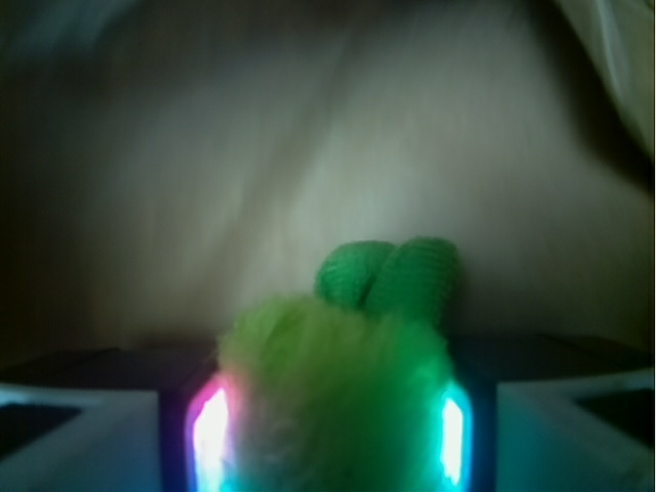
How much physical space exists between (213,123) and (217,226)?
27mm

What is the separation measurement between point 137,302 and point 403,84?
85 millimetres

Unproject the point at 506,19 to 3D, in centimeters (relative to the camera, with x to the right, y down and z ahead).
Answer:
(4.8, -5.6, 7.6)

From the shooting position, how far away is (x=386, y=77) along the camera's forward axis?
80 mm

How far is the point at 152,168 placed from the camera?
88mm

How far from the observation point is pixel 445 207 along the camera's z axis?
0.08 meters

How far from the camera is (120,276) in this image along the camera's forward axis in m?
0.09

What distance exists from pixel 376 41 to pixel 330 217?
0.05 metres

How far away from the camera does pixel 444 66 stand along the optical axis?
0.257ft

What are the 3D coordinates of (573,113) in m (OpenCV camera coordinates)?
(0.060, -0.032, 0.073)

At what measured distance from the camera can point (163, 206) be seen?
8.6 centimetres

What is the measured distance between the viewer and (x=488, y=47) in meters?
0.08

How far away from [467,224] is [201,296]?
6.5 centimetres

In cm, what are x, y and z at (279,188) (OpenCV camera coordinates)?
(-0.8, -1.5, 8.2)

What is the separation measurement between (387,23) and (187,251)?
0.249ft

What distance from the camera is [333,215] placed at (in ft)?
0.26

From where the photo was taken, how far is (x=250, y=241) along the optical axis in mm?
82
